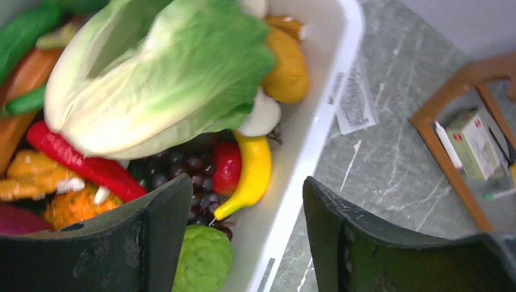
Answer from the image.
Along the direction of approach, how far does the white bin seen at 332,17 lie ahead of the tips? Tell me briefly. Answer: The white bin seen at 332,17 is 22.4 cm ahead.
Left or right of the gripper: the red chili pepper seen at 101,170? Tell me briefly. Answer: Left, that's it.
Can you tell how far the red chili pepper seen at 101,170 is from the camera? Tell me briefly. Answer: Somewhere near 23.9 cm.
